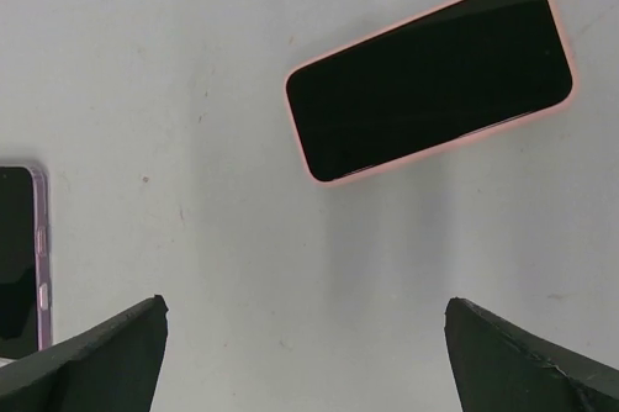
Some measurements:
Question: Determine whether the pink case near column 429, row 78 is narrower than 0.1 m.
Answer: Yes.

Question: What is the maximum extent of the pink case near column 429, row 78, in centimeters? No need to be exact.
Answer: 15 cm.

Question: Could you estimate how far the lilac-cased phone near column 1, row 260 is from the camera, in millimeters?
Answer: 365 mm.

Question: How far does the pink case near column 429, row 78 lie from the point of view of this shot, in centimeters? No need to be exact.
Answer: 26 cm.

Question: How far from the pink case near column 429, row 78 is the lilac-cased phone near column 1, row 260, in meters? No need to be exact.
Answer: 0.33 m.

